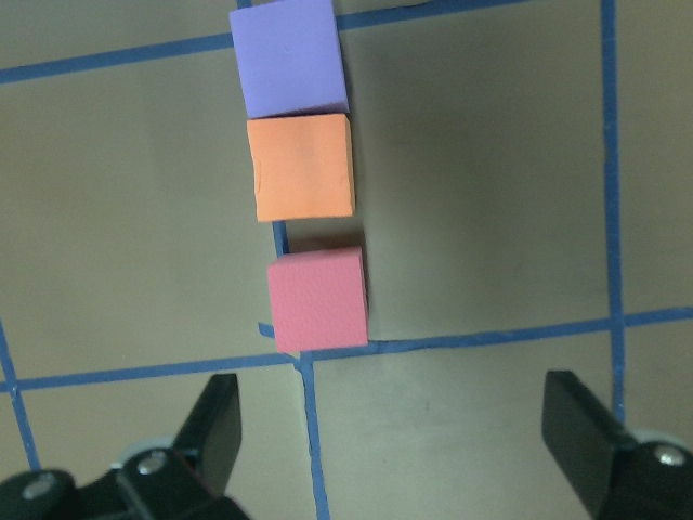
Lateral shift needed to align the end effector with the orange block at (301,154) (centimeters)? left by 4.7cm
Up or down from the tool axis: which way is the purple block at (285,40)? up
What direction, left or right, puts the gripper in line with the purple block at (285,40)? left
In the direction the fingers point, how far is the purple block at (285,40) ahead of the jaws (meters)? 0.156m
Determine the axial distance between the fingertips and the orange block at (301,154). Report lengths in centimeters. 15.8cm
